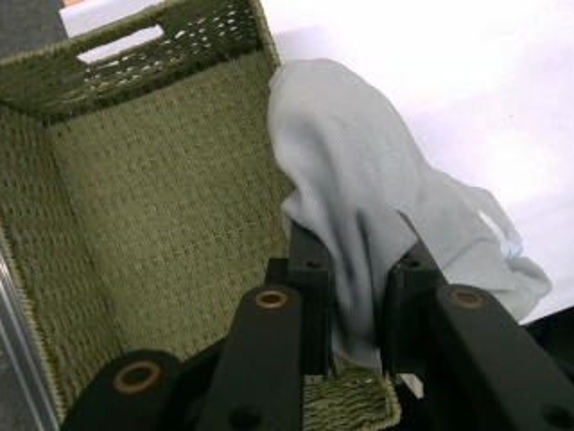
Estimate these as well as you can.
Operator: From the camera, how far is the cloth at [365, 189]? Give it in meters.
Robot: Close to 0.092 meters.
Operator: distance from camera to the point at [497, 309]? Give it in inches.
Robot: Approximately 2.7 inches.
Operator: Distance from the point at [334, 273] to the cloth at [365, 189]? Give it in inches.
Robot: Approximately 0.8 inches.
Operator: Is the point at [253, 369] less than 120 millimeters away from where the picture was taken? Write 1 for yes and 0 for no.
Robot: 1
